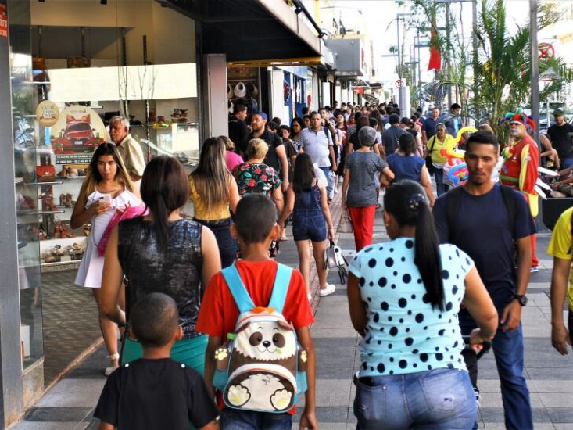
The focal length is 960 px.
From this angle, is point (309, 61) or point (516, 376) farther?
point (309, 61)

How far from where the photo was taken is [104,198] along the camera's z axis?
23.0 ft

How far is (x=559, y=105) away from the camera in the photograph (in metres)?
22.2

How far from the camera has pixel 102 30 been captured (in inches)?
509

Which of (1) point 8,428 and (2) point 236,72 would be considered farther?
(2) point 236,72

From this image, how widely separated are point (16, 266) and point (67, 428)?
1102 millimetres

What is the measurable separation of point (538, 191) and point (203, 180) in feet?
23.9

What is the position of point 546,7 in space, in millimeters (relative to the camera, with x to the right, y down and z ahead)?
(4912, -3917, 18229)

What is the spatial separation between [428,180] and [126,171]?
571cm

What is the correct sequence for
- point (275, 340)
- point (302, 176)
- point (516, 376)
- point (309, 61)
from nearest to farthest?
1. point (275, 340)
2. point (516, 376)
3. point (302, 176)
4. point (309, 61)

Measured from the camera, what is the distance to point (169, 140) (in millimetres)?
13991

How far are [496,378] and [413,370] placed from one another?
3716 mm

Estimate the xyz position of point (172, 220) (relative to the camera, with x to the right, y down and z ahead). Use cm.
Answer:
(-51, 3, 431)

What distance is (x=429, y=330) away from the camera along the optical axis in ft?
11.9

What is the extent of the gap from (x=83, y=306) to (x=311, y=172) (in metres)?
2.97

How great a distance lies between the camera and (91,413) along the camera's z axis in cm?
646

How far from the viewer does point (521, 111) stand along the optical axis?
19322 millimetres

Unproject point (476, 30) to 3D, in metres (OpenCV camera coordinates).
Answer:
(4.05, -3.94, 20.60)

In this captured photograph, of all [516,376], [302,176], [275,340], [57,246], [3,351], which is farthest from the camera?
[57,246]

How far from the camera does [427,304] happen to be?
3.63 metres

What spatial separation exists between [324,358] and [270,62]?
37.4 ft

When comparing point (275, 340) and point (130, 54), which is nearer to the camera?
point (275, 340)

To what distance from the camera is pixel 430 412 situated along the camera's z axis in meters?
3.57
